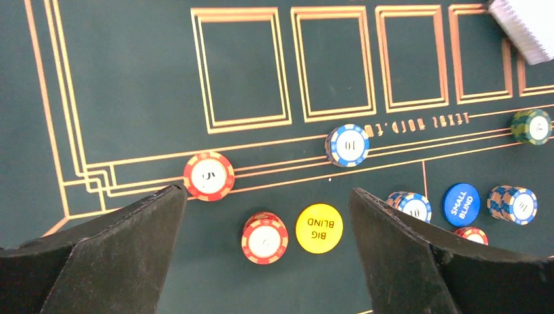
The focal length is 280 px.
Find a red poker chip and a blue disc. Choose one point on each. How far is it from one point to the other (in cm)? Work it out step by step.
Red poker chip: at (208, 173), depth ≈ 23.0 cm
Blue disc: at (460, 201), depth ≈ 31.4 cm
Gap across the image ≈ 26.5 cm
Depth gap = 31.4 - 23.0 = 8.4 cm
Distance = √(gap across the image² + depth gap²) = √(26.5² + 8.4²) = 27.8 cm
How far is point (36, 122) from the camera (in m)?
0.221
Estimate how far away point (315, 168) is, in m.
0.277
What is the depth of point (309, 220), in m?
0.274
